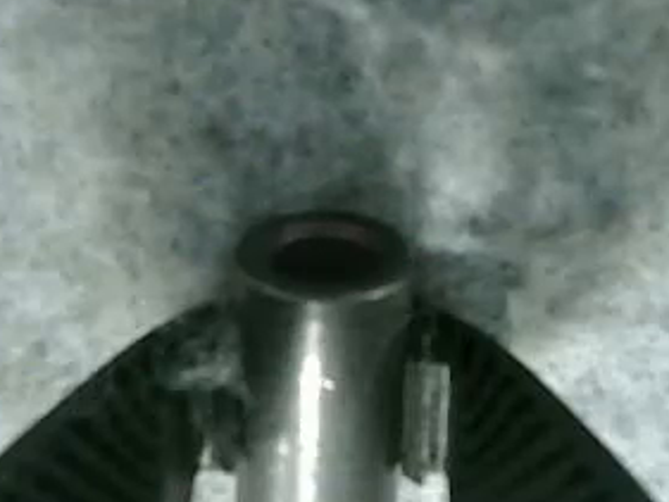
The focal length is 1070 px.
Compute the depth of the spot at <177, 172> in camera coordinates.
roughly 5.4 inches
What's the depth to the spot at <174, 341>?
roughly 4.6 inches
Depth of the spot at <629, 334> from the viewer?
roughly 5.7 inches
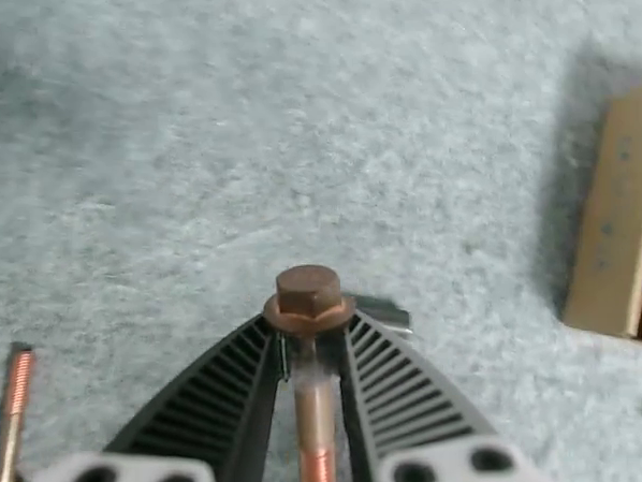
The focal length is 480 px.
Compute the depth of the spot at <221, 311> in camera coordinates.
roughly 10.4 inches
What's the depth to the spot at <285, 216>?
roughly 10.7 inches
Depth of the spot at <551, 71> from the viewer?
roughly 12.0 inches
